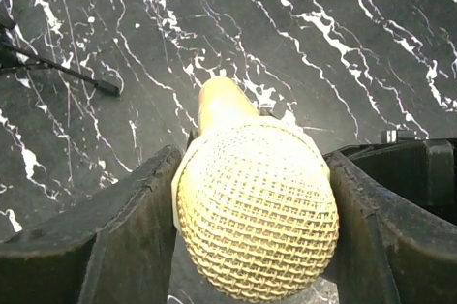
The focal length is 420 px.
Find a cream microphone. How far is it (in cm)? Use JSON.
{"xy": [254, 201], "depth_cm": 10.9}
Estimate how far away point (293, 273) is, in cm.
11.0
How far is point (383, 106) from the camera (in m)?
0.425
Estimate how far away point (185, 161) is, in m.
0.127
